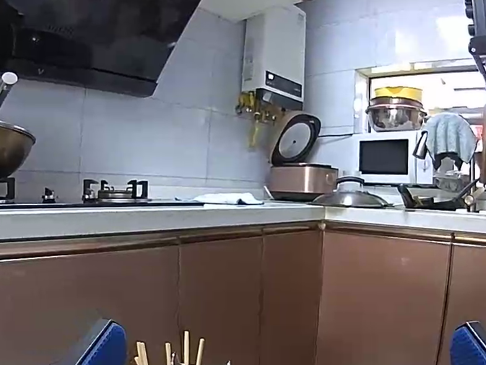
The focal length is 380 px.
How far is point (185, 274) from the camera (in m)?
0.846
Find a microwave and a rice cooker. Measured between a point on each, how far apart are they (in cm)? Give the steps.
Microwave: pixel (384, 155), depth ≈ 172.3 cm
Rice cooker: pixel (295, 180), depth ≈ 171.4 cm
Difference in the image plane ≈ 43.1 cm
Depth difference = 172.3 - 171.4 = 0.9 cm
Straight-line distance = √(difference in the image plane² + depth difference²) = √(43.1² + 0.9²) = 43.1 cm
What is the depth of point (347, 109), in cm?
187.9
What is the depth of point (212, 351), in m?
0.922
